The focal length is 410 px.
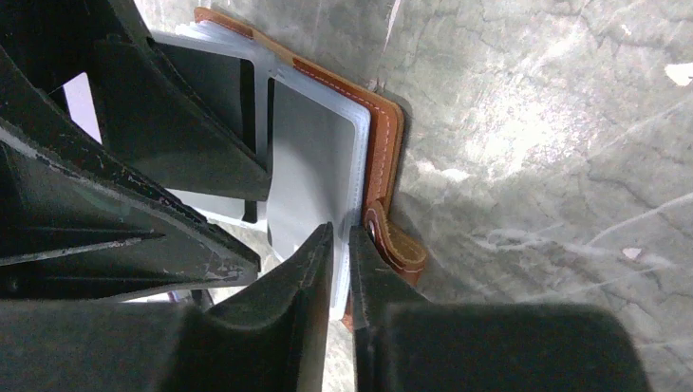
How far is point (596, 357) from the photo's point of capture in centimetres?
3.0

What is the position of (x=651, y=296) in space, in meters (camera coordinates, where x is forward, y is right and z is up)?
(0.081, 0.061, -0.020)

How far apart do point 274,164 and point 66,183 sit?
8.1cm

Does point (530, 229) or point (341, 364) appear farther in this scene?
point (341, 364)

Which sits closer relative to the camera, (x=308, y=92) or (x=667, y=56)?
(x=667, y=56)

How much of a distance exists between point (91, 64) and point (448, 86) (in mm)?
138

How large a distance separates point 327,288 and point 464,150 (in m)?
0.06

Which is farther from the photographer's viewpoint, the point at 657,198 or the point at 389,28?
the point at 389,28

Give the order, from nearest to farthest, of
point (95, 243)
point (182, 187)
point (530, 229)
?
1. point (530, 229)
2. point (95, 243)
3. point (182, 187)

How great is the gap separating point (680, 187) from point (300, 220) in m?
0.13

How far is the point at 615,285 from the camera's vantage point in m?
0.09

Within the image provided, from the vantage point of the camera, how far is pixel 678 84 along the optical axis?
0.07 metres

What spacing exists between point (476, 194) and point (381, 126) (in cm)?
3.6

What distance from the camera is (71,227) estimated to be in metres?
0.13

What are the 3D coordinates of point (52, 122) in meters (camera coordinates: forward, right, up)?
(0.110, -0.078, 0.019)

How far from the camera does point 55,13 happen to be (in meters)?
0.14

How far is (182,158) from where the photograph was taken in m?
0.18

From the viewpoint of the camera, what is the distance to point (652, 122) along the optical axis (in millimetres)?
72

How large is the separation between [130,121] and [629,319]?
0.18 metres

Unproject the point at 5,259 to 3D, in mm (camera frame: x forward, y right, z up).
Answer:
(121, -99, -18)

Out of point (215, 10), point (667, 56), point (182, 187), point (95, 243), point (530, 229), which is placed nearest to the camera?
point (667, 56)

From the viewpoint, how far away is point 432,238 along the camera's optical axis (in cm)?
12.8

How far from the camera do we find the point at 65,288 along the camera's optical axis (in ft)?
0.46
